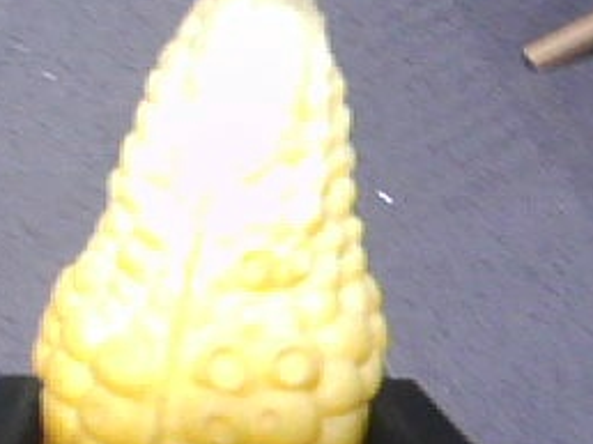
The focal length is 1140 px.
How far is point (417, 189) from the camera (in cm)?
63.8
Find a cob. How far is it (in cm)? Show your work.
Pixel: (210, 353)
Edge pixels: (34, 368), (379, 378)
Size in pixels = √((379 - 34)² + (378 - 368)²) = 345 px
Physical size ≈ 3.4 cm
Distance from the camera = focal length · physical size / size in pixels = 1140 · 3.4 / 345 = 11.2 cm
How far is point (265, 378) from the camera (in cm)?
10.5
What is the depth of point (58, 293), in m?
0.116
